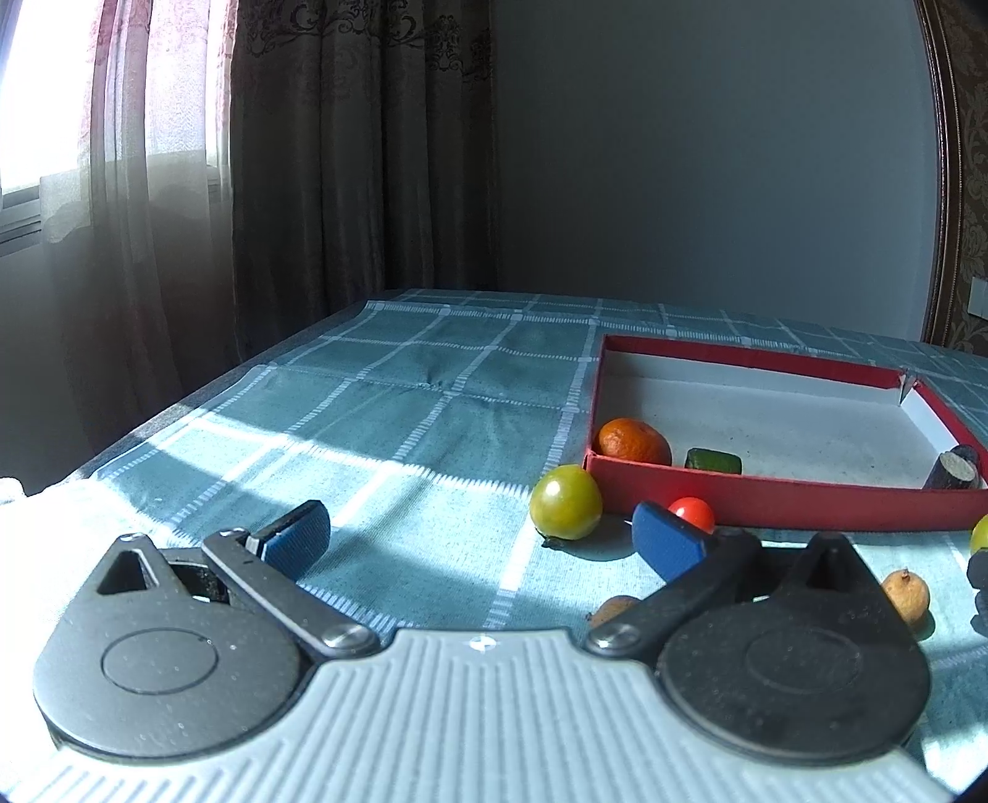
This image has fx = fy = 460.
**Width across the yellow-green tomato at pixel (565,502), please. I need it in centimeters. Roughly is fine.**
3 centimetres.

